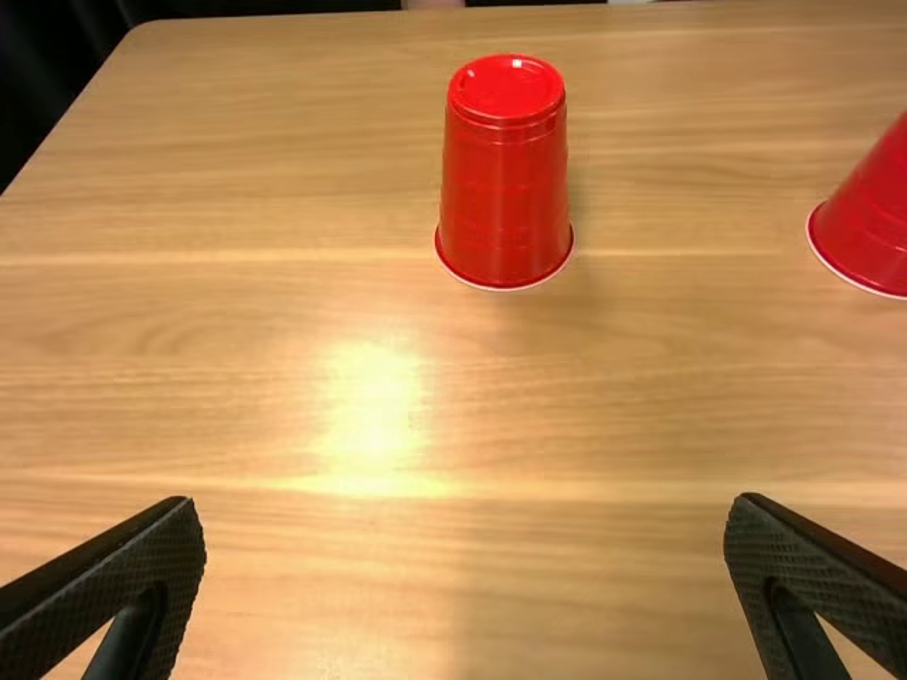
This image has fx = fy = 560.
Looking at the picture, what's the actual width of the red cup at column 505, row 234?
70 mm
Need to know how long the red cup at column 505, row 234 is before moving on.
135 mm
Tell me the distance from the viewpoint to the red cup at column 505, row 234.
329 mm
